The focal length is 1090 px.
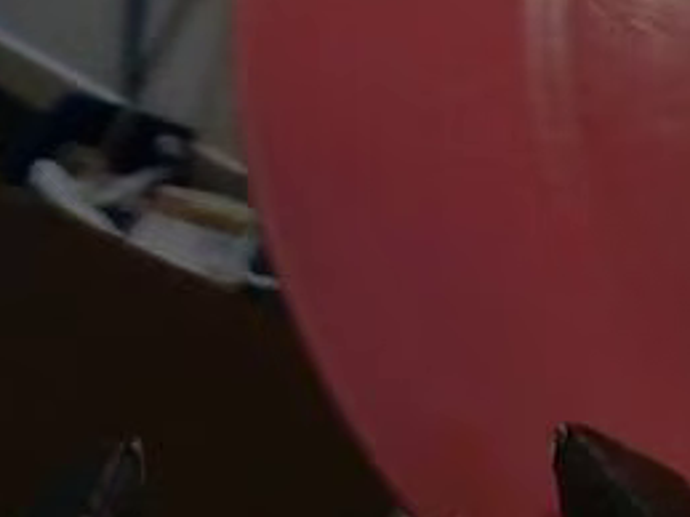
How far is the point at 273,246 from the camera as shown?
5.08 inches

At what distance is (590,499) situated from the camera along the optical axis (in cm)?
9.9

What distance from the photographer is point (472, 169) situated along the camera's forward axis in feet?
0.468

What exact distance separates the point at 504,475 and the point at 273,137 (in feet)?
0.164

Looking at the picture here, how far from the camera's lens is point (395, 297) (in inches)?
5.21

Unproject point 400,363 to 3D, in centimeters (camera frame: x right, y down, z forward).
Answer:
(0.6, 1.2, 12.7)

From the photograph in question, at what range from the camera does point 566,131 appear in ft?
0.476

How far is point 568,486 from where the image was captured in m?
0.104

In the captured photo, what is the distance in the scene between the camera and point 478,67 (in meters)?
0.147

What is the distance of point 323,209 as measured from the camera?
134 mm

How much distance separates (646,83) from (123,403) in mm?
217

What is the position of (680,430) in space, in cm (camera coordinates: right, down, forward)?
(3.9, 2.1, 13.1)

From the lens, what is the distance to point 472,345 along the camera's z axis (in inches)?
5.21

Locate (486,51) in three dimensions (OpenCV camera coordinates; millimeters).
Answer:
(18, -27, 148)
